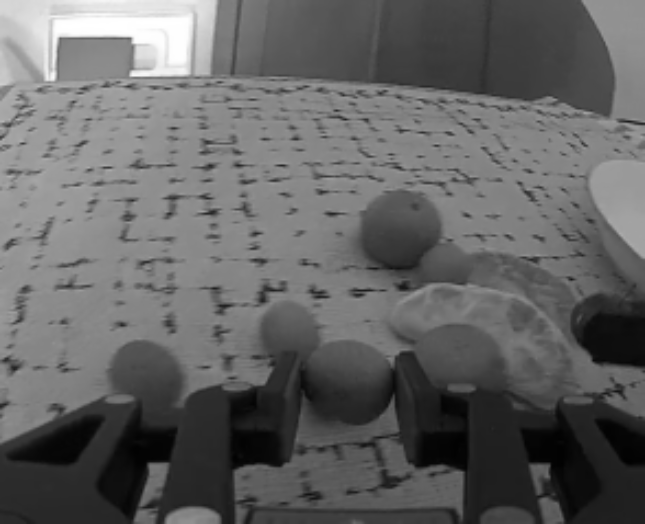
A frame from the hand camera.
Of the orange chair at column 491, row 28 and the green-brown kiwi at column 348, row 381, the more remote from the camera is the orange chair.
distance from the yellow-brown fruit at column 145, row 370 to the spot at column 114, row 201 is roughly 0.140 m
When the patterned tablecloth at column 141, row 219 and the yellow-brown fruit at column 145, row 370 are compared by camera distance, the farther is the patterned tablecloth.
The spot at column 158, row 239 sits 0.262 m from the camera.
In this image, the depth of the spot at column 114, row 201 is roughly 0.286 m.
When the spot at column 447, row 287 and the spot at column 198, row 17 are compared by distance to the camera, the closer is the spot at column 447, row 287.
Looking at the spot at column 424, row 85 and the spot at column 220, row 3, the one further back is the spot at column 220, row 3.
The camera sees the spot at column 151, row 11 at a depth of 1.457 m.
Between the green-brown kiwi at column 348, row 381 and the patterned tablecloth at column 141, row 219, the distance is 0.175 m.
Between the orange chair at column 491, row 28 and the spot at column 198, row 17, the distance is 1.042 m.
